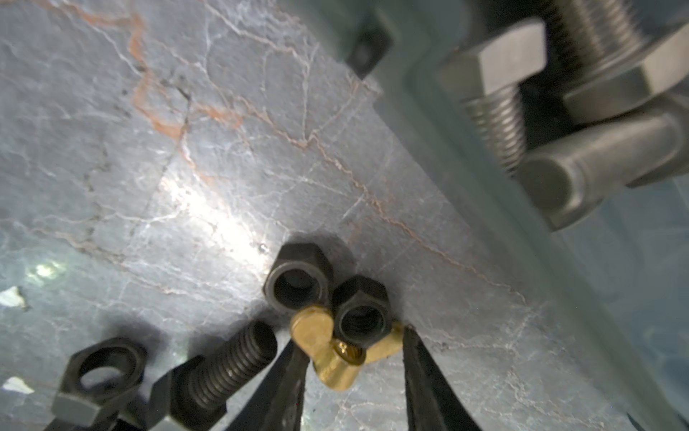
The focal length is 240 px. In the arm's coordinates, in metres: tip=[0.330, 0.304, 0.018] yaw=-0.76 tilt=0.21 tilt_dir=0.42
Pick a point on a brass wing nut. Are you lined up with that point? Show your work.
Brass wing nut: at (341, 354)
Where the gripper would land: (361, 350)
Offset right in the image ≈ -0.008 m
Offset up in the image ≈ 0.004 m
Image right, in the arm's axes = (cos(yaw), sin(yaw)) = (cos(-0.76), sin(-0.76)) = (0.725, -0.689)
Image up, in the arm's axes = (-sin(yaw), cos(yaw)) = (0.689, 0.725)
Move = offset right * image right + offset up * image up = -0.008 * (0.725, -0.689) + 0.004 * (0.689, 0.725) = (-0.003, 0.008) m
Goal = tip + move = (0.330, 0.304) + (-0.003, 0.008) = (0.327, 0.312) m
Length of the move = sqrt((-0.003)^2 + 0.008^2) = 0.009 m
Lined up (within 0.02 m)? 0.009 < 0.02, so yes
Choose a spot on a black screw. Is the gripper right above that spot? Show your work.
Black screw: at (220, 369)
Where the gripper would land: (361, 350)
Offset right in the image ≈ -0.050 m
Offset up in the image ≈ 0.002 m
Image right, in the arm's axes = (cos(yaw), sin(yaw)) = (cos(-0.76), sin(-0.76)) = (0.725, -0.689)
Image up, in the arm's axes = (-sin(yaw), cos(yaw)) = (0.689, 0.725)
Move = offset right * image right + offset up * image up = -0.050 * (0.725, -0.689) + 0.002 * (0.689, 0.725) = (-0.035, 0.036) m
Goal = tip + move = (0.330, 0.304) + (-0.035, 0.036) = (0.295, 0.340) m
Length of the move = sqrt((-0.035)^2 + 0.036^2) = 0.050 m
Lined up (within 0.02 m)? 0.050 >= 0.02, so no
